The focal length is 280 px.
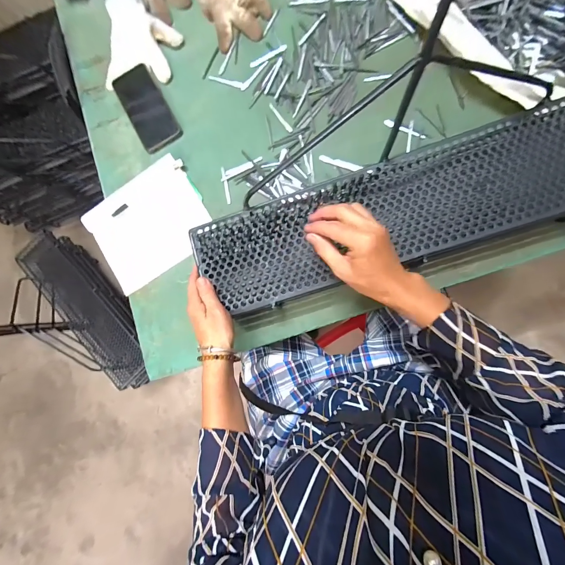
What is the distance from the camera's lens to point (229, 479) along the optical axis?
0.325m

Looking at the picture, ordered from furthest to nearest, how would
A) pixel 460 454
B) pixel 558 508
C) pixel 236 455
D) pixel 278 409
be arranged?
pixel 278 409 > pixel 236 455 > pixel 460 454 > pixel 558 508

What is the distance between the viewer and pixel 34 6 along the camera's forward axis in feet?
2.659

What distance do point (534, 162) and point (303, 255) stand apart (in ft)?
1.059

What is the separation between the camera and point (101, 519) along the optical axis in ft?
3.702

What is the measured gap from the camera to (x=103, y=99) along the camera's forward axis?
0.533m

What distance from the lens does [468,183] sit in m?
0.376

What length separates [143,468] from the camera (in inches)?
44.39

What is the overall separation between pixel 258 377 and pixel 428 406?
0.898 feet

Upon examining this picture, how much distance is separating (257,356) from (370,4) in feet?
2.138

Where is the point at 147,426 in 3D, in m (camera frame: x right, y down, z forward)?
(-0.529, 0.563, 1.108)

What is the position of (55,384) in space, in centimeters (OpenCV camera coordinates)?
(-92.0, 41.4, 115.0)

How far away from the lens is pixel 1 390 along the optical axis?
123.4 cm

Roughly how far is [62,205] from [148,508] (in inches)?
48.98

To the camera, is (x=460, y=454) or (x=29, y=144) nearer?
(x=460, y=454)

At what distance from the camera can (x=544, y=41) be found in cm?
41.7

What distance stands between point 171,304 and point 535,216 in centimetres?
54.3

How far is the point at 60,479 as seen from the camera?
1134mm

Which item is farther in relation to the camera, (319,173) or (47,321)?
(47,321)

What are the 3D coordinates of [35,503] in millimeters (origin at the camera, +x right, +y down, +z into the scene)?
(-1011, 907, 1161)

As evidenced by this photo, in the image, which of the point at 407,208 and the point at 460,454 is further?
the point at 407,208

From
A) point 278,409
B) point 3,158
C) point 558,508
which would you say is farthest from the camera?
point 3,158

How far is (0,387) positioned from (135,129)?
4.608 ft
